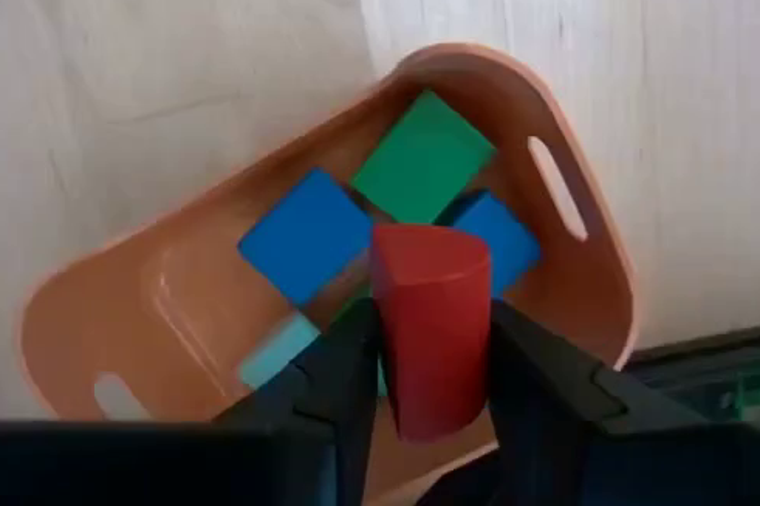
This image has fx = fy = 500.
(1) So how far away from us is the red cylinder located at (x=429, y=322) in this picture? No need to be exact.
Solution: Around 9 cm.
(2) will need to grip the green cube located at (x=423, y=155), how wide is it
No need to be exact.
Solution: 4 cm or so.
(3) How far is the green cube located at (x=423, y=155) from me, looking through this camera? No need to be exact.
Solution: 16 cm, roughly.
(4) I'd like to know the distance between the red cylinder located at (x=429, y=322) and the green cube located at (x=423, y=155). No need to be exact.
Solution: Around 9 cm, point to point.
